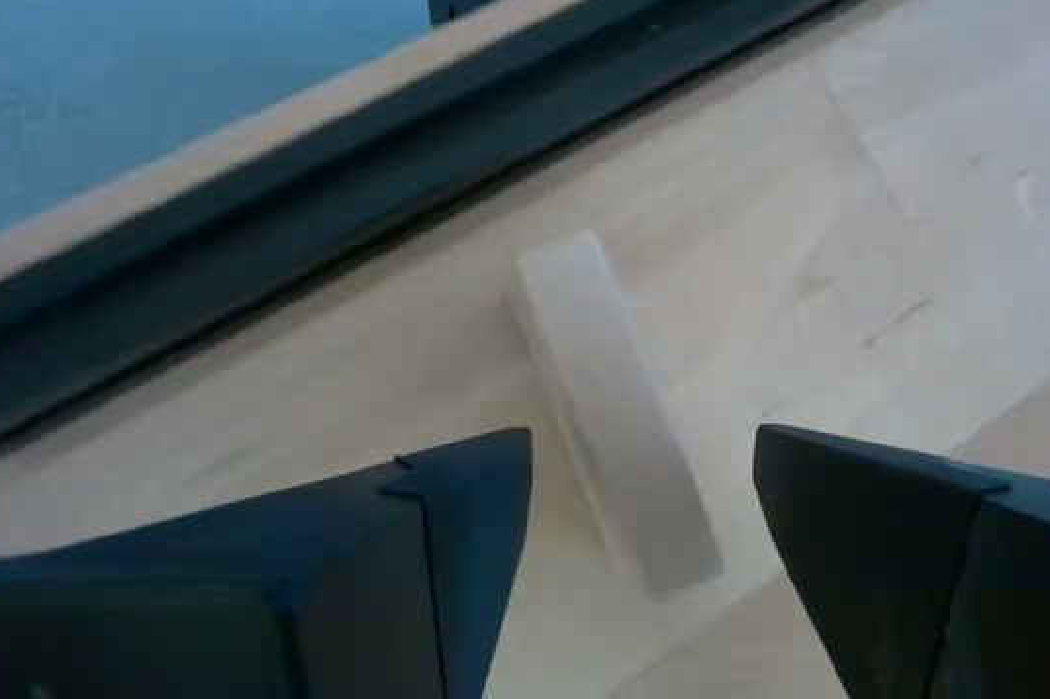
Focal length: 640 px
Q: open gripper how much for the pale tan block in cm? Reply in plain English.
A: Just about 2.0 cm.
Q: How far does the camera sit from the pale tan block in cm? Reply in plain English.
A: I'd estimate 12.5 cm.
